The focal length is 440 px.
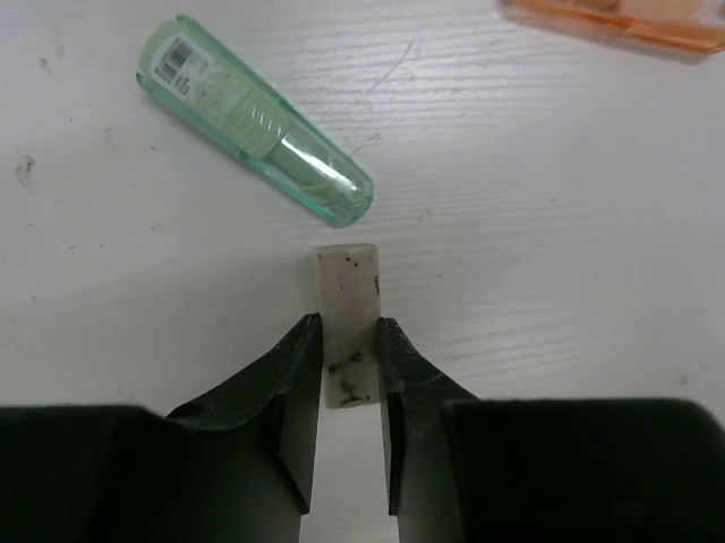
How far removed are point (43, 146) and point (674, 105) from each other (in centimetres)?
22.7

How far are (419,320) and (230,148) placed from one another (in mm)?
92

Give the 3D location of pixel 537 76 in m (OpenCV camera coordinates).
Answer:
(0.062, -0.073, 0.159)

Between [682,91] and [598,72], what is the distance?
0.112 ft

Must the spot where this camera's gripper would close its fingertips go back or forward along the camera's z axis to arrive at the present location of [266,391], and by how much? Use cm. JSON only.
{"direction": "back", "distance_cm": 6.5}

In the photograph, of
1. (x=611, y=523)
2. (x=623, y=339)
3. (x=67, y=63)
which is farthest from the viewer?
(x=623, y=339)

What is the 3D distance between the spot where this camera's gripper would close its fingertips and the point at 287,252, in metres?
0.036

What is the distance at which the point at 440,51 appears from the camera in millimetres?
154

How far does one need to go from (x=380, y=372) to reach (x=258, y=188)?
7.7cm

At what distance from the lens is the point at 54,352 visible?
161 millimetres

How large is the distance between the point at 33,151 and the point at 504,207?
166mm

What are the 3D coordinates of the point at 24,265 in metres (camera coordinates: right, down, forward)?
(-0.120, -0.004, 0.154)

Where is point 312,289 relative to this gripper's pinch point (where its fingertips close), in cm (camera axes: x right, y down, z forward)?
(-1.4, -1.2, 1.6)

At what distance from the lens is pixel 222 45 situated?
0.138 metres

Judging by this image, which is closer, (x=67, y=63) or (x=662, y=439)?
(x=662, y=439)

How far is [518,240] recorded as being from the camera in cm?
16.9

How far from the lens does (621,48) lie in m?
0.159

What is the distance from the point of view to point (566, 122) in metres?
0.163

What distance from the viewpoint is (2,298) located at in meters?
0.155

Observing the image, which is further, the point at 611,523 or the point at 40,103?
the point at 40,103

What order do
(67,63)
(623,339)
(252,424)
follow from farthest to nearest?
(623,339) > (67,63) > (252,424)

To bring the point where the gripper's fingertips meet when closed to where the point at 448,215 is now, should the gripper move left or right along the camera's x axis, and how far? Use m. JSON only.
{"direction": "right", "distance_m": 0.036}

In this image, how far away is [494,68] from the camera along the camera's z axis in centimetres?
15.7

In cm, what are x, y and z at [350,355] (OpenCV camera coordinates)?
(-0.5, 2.5, 14.5)

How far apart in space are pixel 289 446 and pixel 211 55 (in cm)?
11.7

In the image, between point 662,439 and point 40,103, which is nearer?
point 662,439

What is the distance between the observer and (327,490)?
18.1cm
